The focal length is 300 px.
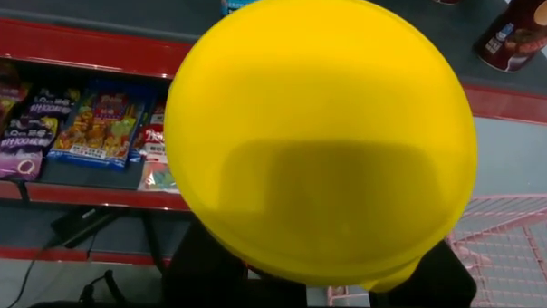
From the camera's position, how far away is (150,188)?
670 millimetres

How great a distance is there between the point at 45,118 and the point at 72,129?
0.09 metres

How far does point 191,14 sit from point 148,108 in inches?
18.20

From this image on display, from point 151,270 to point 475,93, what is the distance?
104.4cm

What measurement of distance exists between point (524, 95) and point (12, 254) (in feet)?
4.37

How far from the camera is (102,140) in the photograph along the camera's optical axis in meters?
0.69

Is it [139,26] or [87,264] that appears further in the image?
[87,264]

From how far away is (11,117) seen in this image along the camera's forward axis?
71.0 centimetres

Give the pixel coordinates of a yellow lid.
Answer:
(321, 137)

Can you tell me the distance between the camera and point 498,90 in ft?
1.24

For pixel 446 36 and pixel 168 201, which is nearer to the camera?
pixel 446 36

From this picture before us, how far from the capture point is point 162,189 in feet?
2.20

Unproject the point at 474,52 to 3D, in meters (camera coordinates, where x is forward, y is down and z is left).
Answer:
(0.411, -0.141, -0.279)

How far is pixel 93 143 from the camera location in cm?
67.7

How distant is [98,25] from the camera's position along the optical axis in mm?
322

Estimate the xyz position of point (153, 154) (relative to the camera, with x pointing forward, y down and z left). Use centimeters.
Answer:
(68.7, 0.2, 27.3)

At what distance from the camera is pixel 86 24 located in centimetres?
32.0

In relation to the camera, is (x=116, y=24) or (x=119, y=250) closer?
(x=116, y=24)
